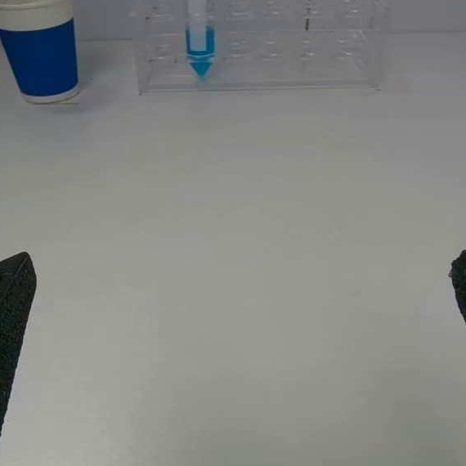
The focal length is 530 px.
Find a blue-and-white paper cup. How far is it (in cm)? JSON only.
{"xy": [52, 54], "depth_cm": 50.1}
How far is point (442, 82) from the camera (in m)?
0.540
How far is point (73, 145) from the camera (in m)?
0.464
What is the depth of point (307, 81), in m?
0.548
